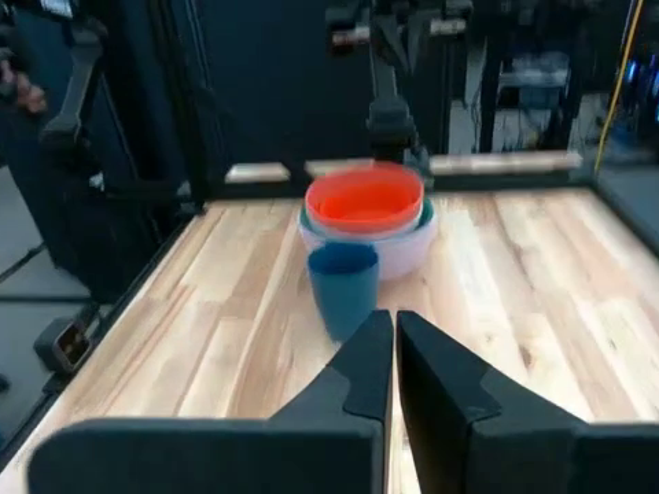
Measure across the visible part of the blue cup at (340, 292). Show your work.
True span ~ 6.7 cm
Edges: (313, 292), (376, 292)
Span in pixels = 376 - 313 = 63 px
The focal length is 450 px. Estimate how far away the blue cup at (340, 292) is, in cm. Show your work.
Distance from the camera = focal length * true span / span in pixels = 450 * 6.7 / 63 = 47.9 cm
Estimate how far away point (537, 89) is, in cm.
263.6
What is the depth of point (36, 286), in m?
2.415
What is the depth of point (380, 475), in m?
0.037
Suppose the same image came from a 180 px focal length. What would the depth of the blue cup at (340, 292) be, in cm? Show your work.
Distance from the camera = focal length * true span / span in pixels = 180 * 6.7 / 63 = 19.1 cm
